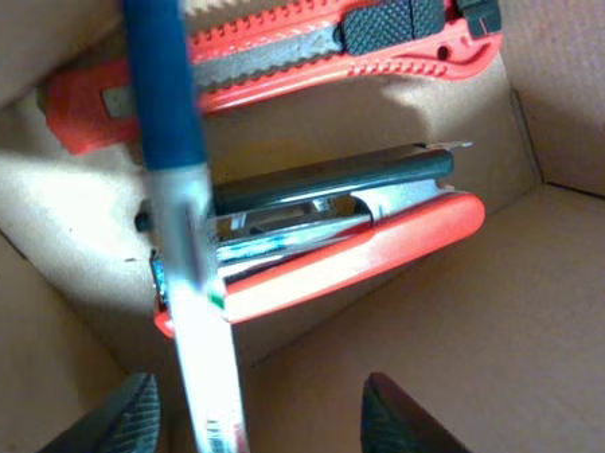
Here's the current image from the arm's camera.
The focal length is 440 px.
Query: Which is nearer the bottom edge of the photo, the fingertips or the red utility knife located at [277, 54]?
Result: The fingertips.
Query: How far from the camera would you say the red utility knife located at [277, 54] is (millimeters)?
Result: Roughly 138 millimetres.
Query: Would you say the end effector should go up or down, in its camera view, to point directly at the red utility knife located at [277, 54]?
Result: Up.
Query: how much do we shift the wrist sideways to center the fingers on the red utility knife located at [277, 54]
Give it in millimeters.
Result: 8 millimetres to the right.
